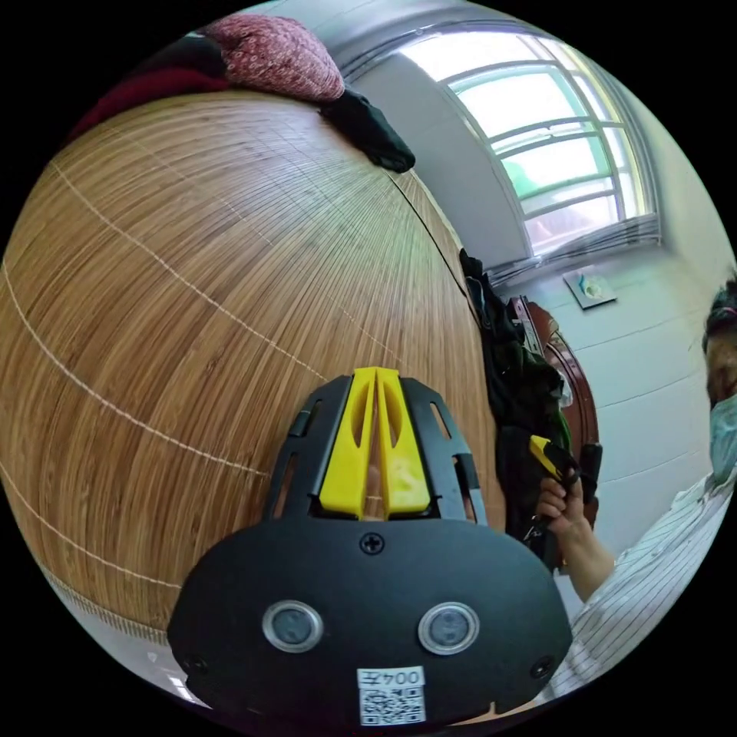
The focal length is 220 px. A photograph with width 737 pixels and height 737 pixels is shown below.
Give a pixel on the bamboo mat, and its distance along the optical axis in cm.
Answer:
(192, 292), 8.8 cm

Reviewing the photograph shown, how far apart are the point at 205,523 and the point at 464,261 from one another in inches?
49.33

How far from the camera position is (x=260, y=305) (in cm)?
12.1

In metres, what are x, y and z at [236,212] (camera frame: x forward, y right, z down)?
(0.114, -0.100, -0.122)

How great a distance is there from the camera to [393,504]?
0.199ft

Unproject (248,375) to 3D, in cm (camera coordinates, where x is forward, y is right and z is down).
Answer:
(10.7, -6.7, -0.1)

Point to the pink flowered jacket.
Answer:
[272, 54]

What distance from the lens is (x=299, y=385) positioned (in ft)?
0.43

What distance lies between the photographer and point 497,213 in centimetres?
150.6

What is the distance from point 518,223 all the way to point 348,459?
2587 millimetres

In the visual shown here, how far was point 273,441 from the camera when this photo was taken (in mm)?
109

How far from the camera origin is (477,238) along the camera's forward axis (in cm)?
178.5

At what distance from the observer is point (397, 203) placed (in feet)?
1.36

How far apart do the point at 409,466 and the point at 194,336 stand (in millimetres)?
116

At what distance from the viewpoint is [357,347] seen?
0.18 m

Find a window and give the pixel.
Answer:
[553, 146]

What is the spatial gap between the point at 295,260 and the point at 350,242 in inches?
3.85

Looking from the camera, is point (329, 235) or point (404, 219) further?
point (404, 219)

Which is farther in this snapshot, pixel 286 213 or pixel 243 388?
pixel 286 213

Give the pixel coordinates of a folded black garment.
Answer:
(368, 131)

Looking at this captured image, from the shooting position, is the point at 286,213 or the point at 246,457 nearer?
the point at 246,457
